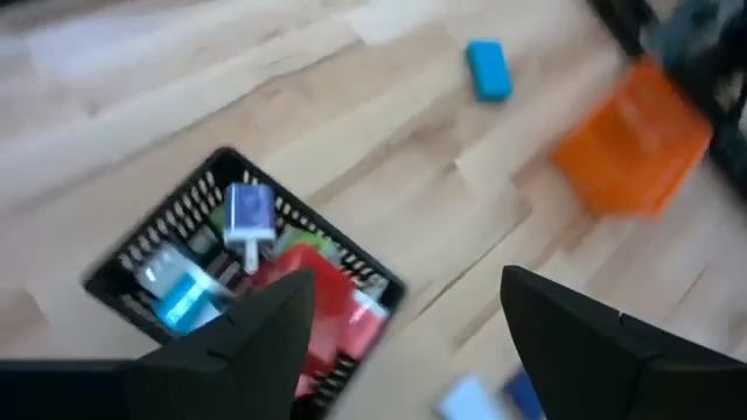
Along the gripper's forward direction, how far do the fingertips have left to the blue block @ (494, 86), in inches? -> The blue block @ (494, 86): 12.0 inches.
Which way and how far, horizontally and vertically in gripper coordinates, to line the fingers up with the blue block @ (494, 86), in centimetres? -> The sideways and vertical offset from the gripper's axis to the blue block @ (494, 86) is 10.7 centimetres right and 4.6 centimetres up.
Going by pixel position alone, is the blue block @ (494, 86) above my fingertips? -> Yes.
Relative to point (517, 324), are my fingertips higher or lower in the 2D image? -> The fingertips are higher in the 2D image.
